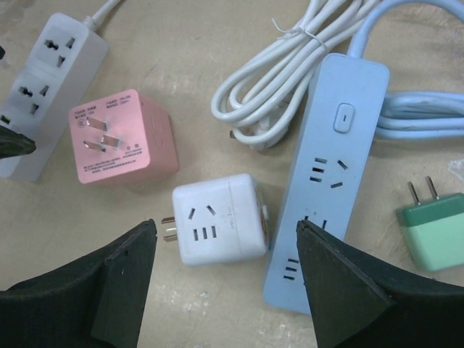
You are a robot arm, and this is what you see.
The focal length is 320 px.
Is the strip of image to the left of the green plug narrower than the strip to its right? No
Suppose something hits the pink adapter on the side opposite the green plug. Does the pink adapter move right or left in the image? Right
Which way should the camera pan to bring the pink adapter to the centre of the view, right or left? Left
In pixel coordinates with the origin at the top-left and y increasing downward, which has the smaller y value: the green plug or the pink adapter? The pink adapter
